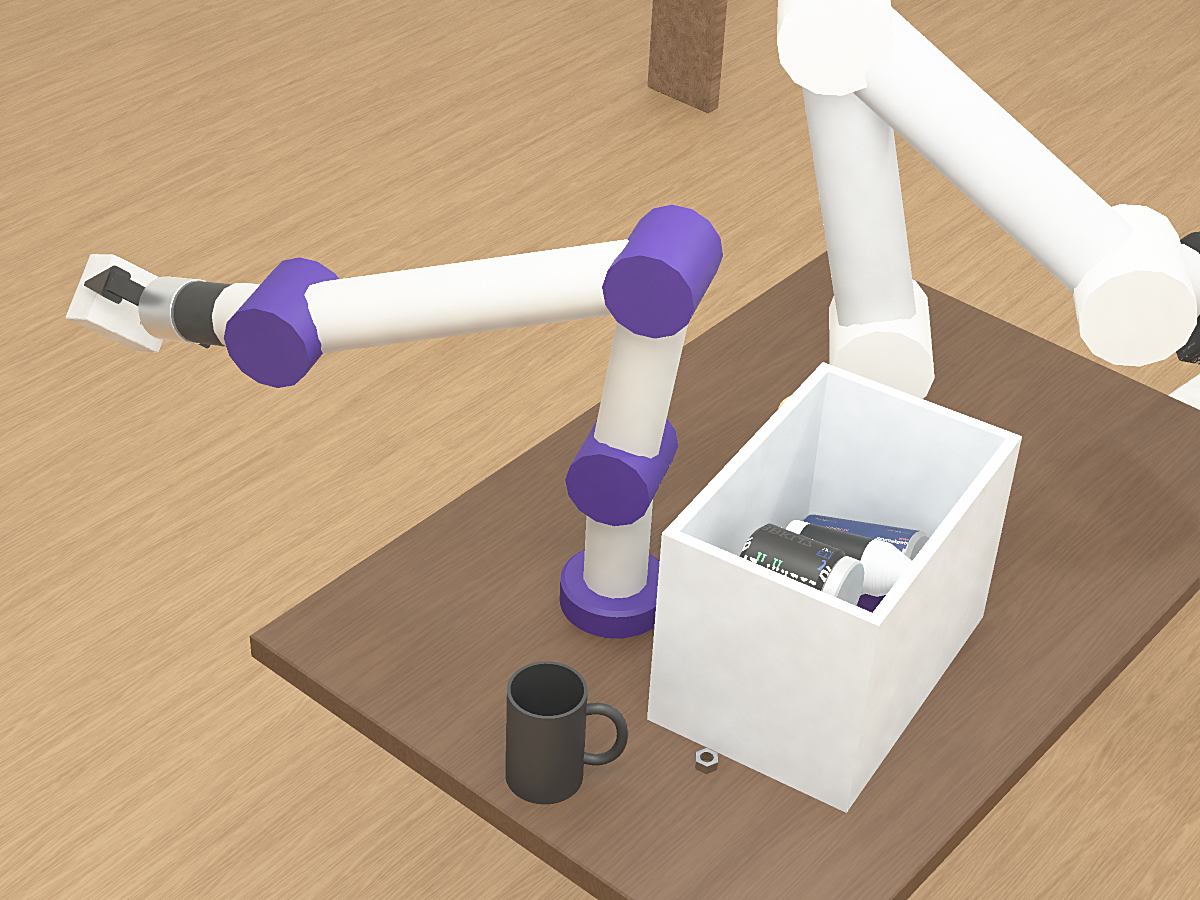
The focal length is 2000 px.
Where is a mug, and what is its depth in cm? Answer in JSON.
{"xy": [552, 741], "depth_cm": 167.1}
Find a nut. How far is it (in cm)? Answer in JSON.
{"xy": [706, 765], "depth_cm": 174.8}
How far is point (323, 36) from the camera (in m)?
4.441
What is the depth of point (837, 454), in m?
1.908
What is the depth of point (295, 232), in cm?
379.6
